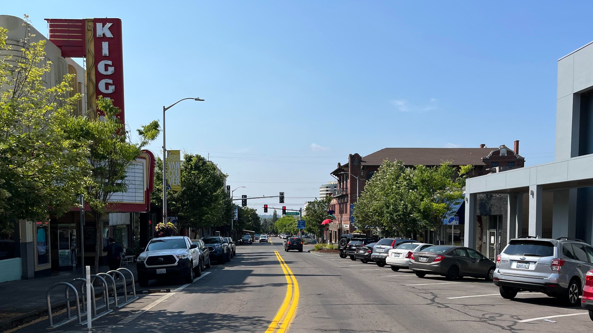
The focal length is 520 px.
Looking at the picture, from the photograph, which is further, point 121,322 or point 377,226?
point 377,226

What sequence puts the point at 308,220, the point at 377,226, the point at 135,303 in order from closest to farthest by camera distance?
the point at 135,303, the point at 377,226, the point at 308,220

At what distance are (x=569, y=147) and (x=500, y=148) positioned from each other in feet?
157

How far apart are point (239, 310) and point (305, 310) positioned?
60.2 inches

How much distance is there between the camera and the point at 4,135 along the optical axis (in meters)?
11.3

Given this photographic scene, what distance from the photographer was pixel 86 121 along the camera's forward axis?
61.5ft

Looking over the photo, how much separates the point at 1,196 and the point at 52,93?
35.0 ft

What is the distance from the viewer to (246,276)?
21.6 m

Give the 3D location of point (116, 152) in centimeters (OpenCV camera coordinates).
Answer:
(-682, -54, 1970)

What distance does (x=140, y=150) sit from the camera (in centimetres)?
2066

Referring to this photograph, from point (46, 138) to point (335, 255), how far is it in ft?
117

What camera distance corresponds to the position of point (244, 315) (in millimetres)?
11219

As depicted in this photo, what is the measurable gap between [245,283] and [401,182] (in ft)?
71.2

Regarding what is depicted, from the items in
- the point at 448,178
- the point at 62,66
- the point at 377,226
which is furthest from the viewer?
the point at 377,226

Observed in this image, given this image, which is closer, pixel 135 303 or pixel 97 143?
pixel 135 303

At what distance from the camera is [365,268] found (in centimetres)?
2747

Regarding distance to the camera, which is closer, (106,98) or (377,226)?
(106,98)

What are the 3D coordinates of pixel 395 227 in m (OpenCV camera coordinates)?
(7.35, 4.54, 38.78)

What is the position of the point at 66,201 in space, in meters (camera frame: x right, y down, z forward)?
(-5.74, 0.87, 12.99)

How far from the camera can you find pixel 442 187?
33156 mm

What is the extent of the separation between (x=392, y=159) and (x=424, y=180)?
1412 inches

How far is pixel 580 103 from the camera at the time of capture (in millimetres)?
21359

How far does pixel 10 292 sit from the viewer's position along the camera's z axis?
54.0 feet
